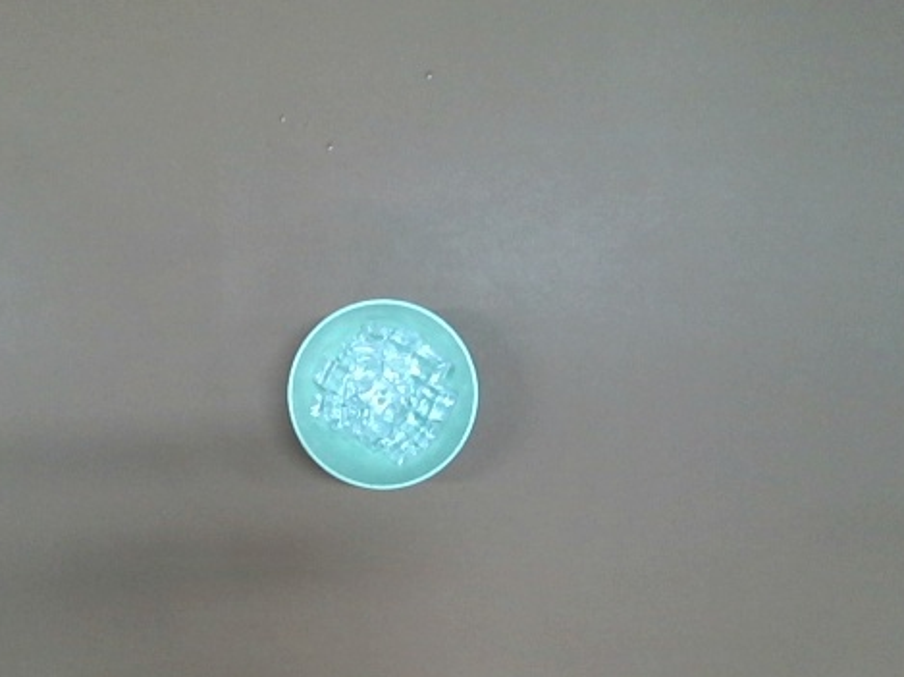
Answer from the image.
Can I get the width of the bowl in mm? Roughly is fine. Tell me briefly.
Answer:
Measured across, the bowl comes to 135 mm.
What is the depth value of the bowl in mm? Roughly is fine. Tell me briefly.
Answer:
The camera is separated from the bowl by 553 mm.
